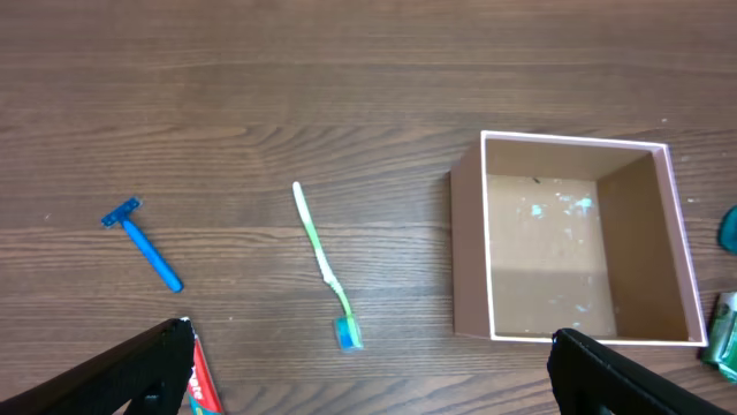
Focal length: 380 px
**If the gripper moves right in the camera's view, relative to the toothpaste tube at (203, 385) is it heading away from it or toward it? Answer in JSON.**
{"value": "away from it"}

**If I push the toothpaste tube from its right side, will it move away from the centre or toward the centre of the photo? Answer in JSON.**
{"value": "away from the centre"}

